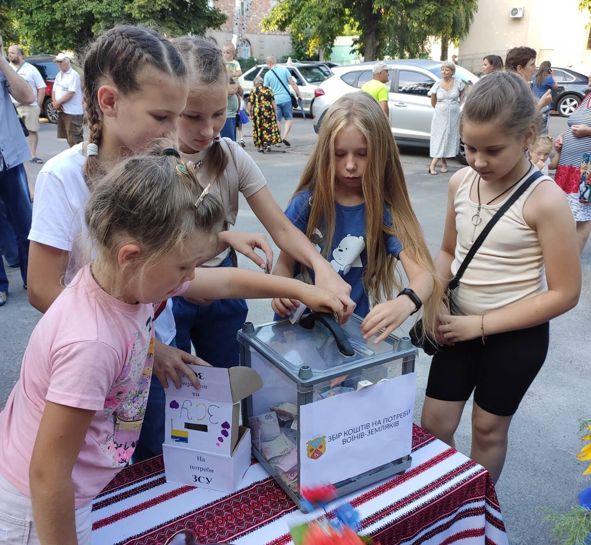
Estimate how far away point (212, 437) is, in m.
1.106
